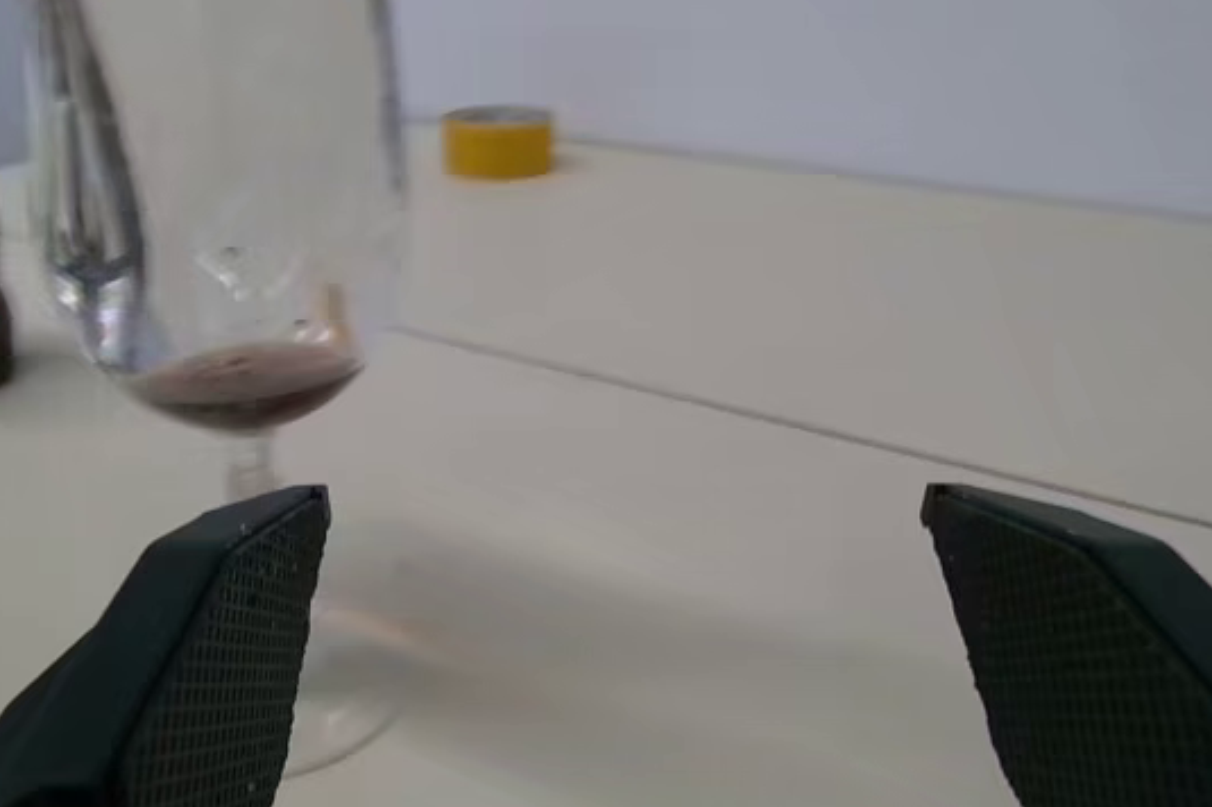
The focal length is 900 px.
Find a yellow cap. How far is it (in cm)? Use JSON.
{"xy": [488, 143], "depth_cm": 63.0}
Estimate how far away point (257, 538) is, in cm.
8.1
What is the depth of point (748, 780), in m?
0.20
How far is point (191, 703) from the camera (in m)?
0.07
